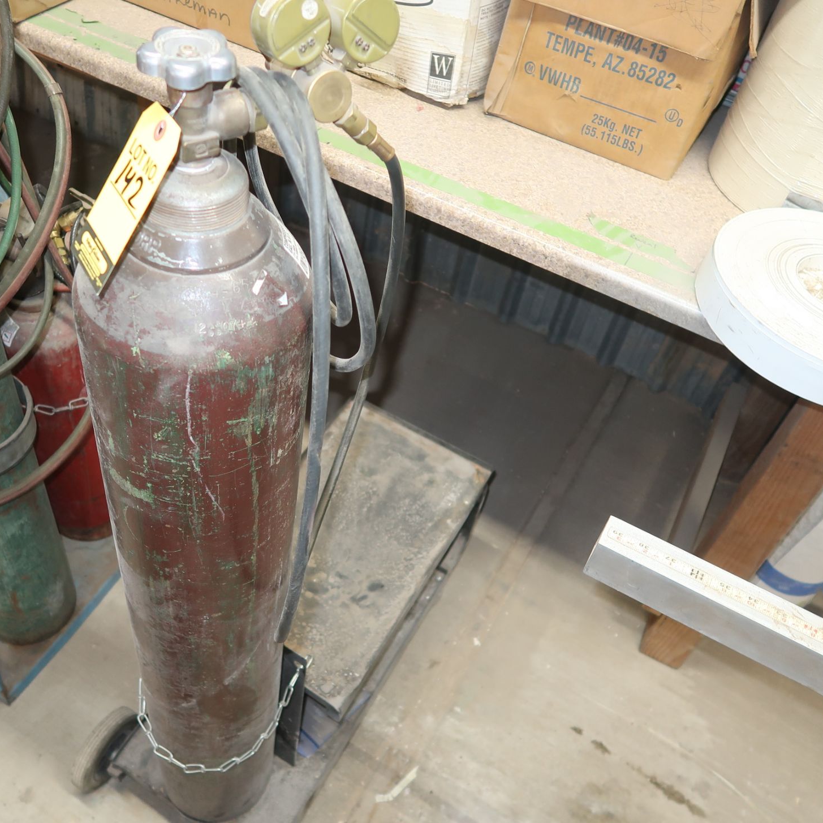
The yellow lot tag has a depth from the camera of 3.5 ft.
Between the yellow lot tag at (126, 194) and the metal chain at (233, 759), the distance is 3.2 ft.
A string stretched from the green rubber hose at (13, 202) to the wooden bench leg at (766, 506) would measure 4.3 ft.
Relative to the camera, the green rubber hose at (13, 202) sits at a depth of 5.0 ft.
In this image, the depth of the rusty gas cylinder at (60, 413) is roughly 6.7 ft.
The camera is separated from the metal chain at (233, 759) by 5.6 ft.
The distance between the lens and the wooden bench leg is 6.2 ft.
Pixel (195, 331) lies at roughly 3.7 ft from the camera.
